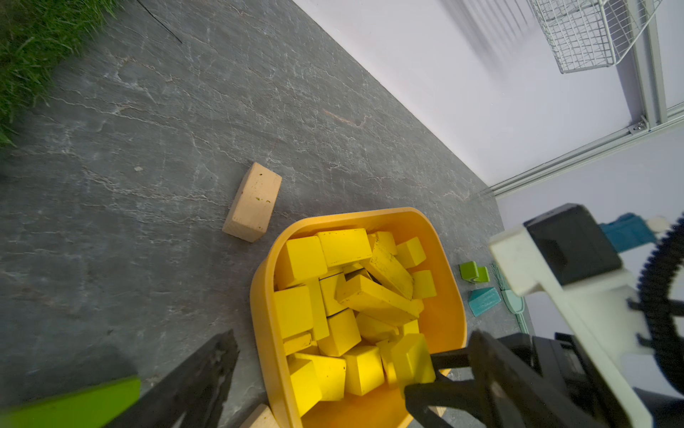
Q1. Depth estimate for the yellow block at (x=300, y=263), please. Give it in mm. Tell me briefly.
A1. Its depth is about 181 millimeters.

Q2. Does the width of the plain tan wooden block at (x=248, y=219) exceed 60 millimeters? Answer yes or no.
A2. no

Q3. The length of the plain tan wooden block at (x=248, y=219) is what in mm? Tell me briefly.
A3. About 64 millimeters, I think.

Q4. What's the camera's distance to the teal block at (x=485, y=297) in mm? Tell me briefly.
A4. Its depth is about 441 millimeters.

